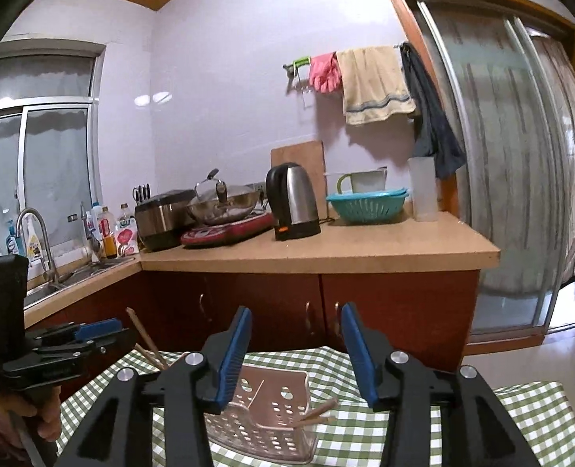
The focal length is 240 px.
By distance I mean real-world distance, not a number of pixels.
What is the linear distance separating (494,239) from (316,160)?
3.431ft

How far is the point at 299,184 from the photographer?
0.711 meters

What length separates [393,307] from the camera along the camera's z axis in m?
0.485

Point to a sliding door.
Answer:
(531, 182)

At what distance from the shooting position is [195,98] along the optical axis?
123.4cm

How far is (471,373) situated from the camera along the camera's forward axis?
0.183 feet

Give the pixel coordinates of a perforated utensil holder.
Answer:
[262,420]

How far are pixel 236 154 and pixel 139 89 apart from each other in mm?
1064

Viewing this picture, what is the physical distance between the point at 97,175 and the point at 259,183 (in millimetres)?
1034

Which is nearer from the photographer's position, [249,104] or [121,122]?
[249,104]

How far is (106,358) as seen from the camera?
604 millimetres

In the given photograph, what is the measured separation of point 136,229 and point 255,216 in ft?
2.095

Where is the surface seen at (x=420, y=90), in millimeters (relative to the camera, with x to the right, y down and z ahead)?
(502, -566, 715)

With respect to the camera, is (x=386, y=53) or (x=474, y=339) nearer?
(x=386, y=53)

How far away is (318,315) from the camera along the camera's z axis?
0.569m

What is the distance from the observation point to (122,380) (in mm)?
59

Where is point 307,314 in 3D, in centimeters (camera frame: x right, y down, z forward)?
(4.9, 19.8, 57.6)

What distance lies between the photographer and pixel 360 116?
33.90 inches

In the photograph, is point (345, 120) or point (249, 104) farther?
point (249, 104)
